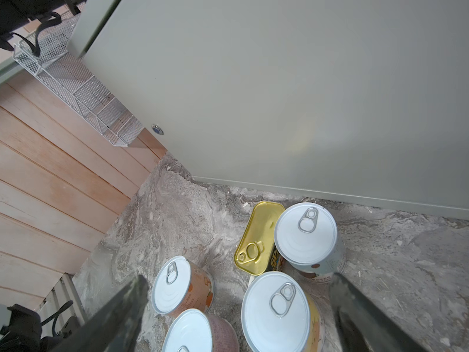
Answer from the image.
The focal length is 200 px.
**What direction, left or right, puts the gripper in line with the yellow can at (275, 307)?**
Right

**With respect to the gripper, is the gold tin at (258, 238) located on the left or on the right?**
Right

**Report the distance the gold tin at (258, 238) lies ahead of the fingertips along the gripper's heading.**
Roughly 14.9 cm

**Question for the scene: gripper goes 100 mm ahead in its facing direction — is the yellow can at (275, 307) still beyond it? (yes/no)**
No

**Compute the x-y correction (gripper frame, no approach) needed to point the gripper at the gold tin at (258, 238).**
3.5 cm to the right, 11.7 cm down

